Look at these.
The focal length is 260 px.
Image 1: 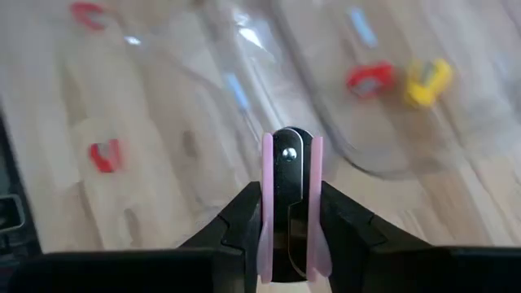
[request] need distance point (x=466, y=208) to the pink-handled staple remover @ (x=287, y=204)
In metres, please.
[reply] Just about 0.203 m.
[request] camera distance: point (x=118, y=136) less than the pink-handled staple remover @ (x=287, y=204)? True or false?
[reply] false
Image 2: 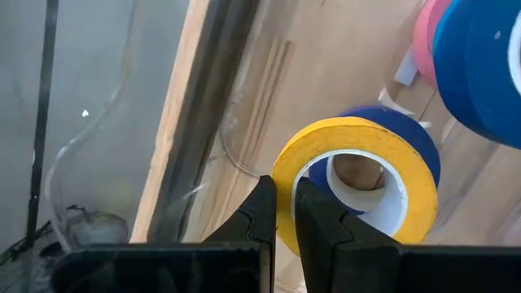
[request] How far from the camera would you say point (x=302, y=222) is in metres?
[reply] Point (x=302, y=222) sits about 0.091 m away.
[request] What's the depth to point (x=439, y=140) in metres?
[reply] About 0.153 m.
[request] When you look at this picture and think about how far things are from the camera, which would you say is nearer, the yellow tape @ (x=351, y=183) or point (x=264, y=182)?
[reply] That would be point (x=264, y=182).
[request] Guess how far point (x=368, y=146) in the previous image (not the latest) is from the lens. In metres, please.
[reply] About 0.240 m.
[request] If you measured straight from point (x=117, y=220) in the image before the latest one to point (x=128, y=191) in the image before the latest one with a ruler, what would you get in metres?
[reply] About 0.037 m apart.
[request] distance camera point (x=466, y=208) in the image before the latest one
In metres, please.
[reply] It's 0.218 m away.
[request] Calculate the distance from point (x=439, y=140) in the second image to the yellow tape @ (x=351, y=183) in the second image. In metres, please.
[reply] Somewhere around 0.059 m.
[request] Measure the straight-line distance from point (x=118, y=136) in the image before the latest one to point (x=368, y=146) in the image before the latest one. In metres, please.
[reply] Straight line: 0.274 m.
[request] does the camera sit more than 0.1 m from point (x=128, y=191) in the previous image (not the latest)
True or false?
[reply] true
